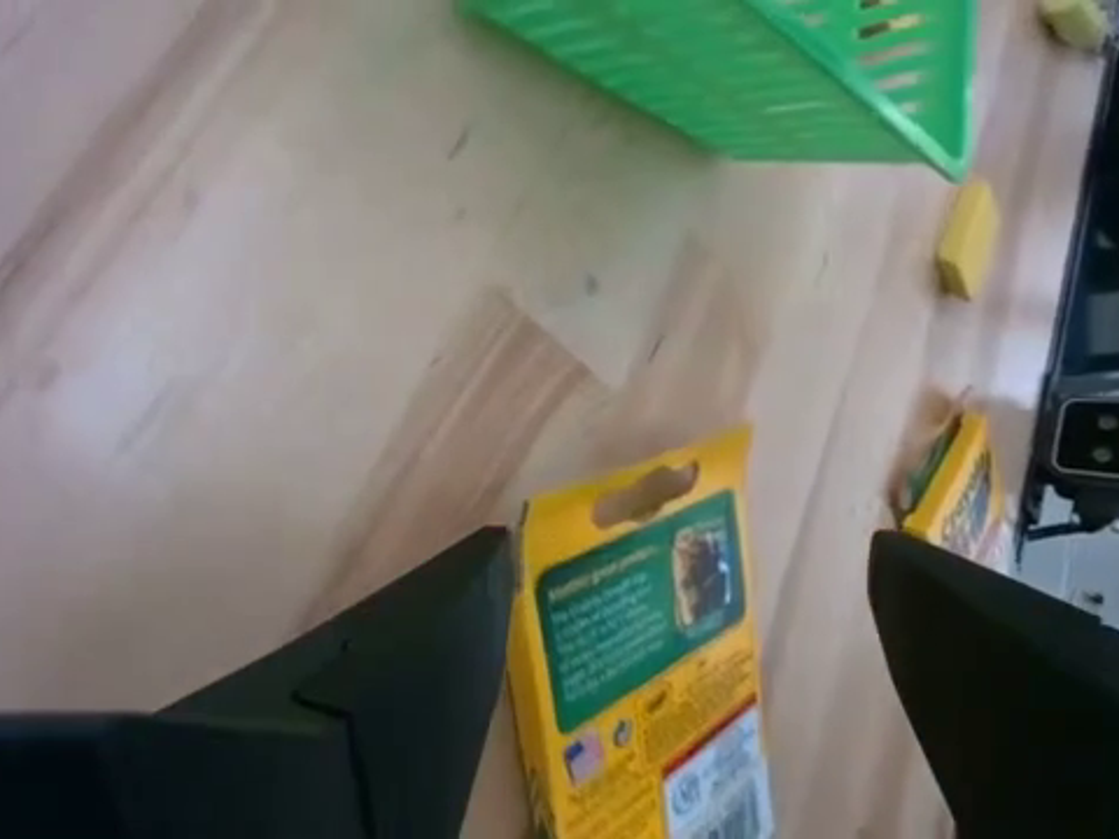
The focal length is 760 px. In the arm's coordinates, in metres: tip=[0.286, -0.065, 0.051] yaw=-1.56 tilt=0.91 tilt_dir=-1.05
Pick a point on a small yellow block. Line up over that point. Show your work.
Small yellow block: at (968, 243)
Going straight down, the gripper lands at: (564, 545)
Offset right in the picture ≈ 0.233 m
Offset up in the picture ≈ 0.103 m
Picture right, in the arm's axes = (cos(yaw), sin(yaw)) = (cos(-1.56), sin(-1.56)) = (0.011, -1.000)
Picture up, in the arm's axes = (-sin(yaw), cos(yaw)) = (1.000, 0.011)
Move = offset right * picture right + offset up * picture up = 0.233 * (0.011, -1.000) + 0.103 * (1.000, 0.011) = (0.106, -0.232) m
Goal = tip + move = (0.286, -0.065) + (0.106, -0.232) = (0.392, -0.297) m
Distance to move = sqrt(0.106^2 + (-0.232)^2) = 0.255 m
Lined up before the move (within 0.02 m)? 0.255 >= 0.02, so no
